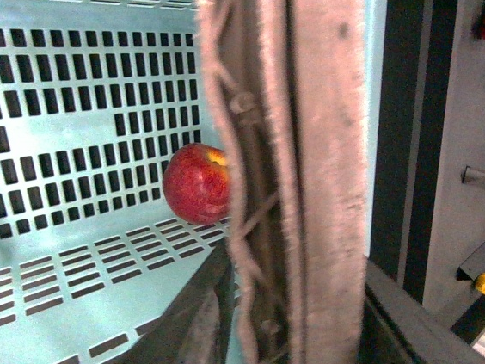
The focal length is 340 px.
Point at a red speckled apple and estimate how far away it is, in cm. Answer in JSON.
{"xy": [197, 184], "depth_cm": 32.5}
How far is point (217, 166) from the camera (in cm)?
33.5
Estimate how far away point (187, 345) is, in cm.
6.2
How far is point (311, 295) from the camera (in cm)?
7.0
